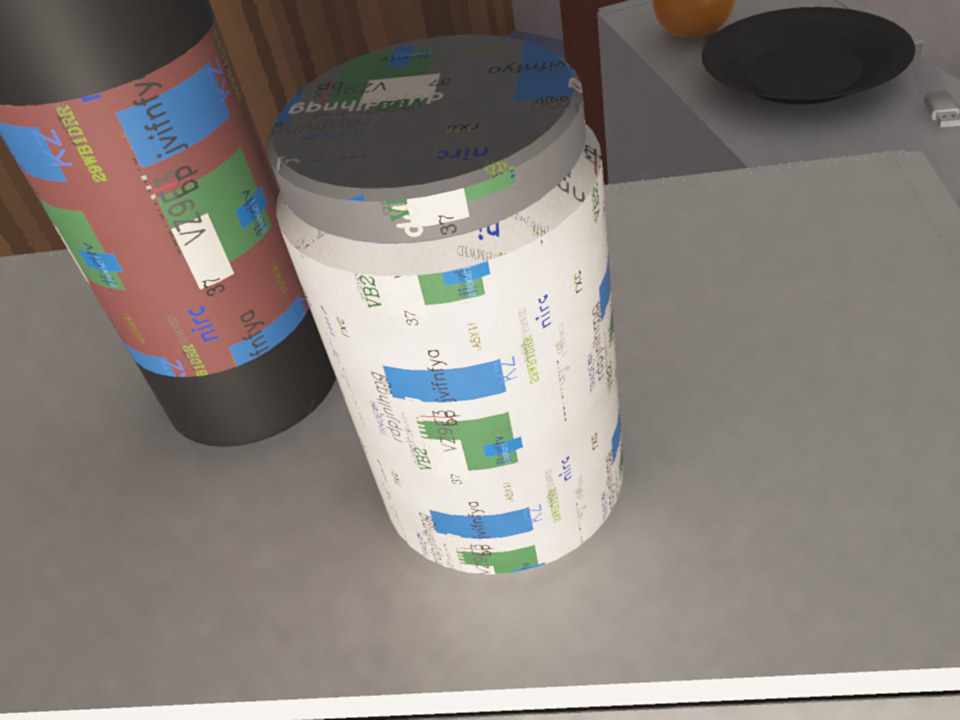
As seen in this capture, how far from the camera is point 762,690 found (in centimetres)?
25.8

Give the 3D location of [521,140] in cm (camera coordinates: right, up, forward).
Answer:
(0.9, 4.9, 19.7)

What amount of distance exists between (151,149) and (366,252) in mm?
104

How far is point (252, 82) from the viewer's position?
3.27m

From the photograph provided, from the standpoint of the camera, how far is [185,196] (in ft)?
0.92

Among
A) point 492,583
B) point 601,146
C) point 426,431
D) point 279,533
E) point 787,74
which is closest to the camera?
point 426,431

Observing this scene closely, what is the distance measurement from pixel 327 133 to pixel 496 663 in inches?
6.40

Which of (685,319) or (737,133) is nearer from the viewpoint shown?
(685,319)

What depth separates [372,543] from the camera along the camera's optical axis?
308mm

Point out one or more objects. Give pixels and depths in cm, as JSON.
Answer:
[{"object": "jar", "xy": [462, 290], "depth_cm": 20.4}, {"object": "USB stick", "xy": [942, 108], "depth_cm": 57.6}]

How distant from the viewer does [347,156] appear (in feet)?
0.67

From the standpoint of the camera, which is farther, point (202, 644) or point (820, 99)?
point (820, 99)

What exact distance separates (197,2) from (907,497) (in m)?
0.27

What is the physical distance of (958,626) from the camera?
254 mm

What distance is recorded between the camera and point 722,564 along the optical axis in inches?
11.04

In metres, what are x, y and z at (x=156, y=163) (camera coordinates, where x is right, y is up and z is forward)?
(-0.099, 0.060, 0.269)

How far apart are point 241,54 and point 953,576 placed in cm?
331.3

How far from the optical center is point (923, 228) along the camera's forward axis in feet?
1.25
